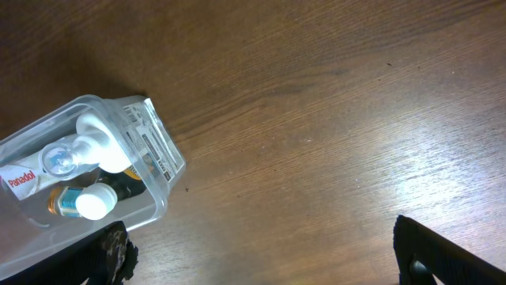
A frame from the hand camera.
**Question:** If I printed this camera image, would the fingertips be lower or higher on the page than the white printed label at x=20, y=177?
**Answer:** lower

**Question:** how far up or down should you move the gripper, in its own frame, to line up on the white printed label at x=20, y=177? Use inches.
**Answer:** down 4.3

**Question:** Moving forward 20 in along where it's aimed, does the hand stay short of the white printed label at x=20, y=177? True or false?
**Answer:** false

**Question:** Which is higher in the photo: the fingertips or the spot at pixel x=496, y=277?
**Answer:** the fingertips

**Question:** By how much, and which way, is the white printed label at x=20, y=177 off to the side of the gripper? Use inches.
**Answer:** left 11.9

